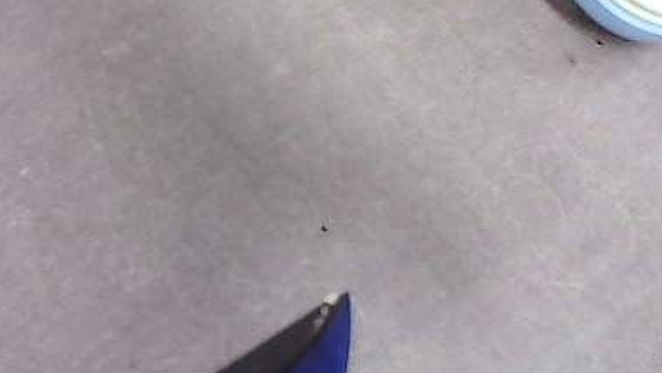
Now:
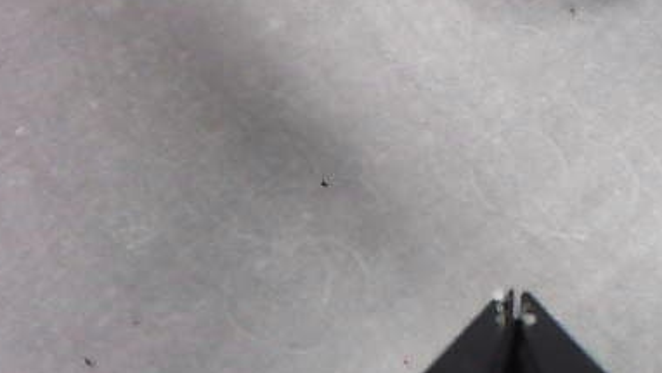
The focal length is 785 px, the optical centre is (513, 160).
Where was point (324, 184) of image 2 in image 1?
[324, 229]
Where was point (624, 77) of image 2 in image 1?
[623, 127]
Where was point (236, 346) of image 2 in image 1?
out of view
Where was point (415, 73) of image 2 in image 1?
[416, 120]
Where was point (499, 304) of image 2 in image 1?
on the gripper
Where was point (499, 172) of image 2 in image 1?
[498, 220]
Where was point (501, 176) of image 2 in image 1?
[500, 223]
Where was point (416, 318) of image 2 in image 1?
[413, 365]
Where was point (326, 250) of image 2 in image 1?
[324, 295]
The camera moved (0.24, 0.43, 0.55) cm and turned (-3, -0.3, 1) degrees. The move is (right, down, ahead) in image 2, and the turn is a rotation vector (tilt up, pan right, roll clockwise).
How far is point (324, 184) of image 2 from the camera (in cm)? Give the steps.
Match in image 1: (324, 229)
Lens distortion: small
Without the rotation = (324, 229) rotated by (3, 0.3, -1) degrees = (330, 191)
Disparity in y = 191 - 184 = 7 px, too small to triangulate
Depth ≈ 45.4 cm
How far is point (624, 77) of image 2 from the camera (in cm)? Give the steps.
Match in image 1: (623, 127)
Lens distortion: small
Without the rotation = (623, 127) rotated by (3, 0.3, -1) degrees = (627, 84)
Disparity in y = 84 - 77 = 7 px, too small to triangulate
Depth ≈ 50.4 cm
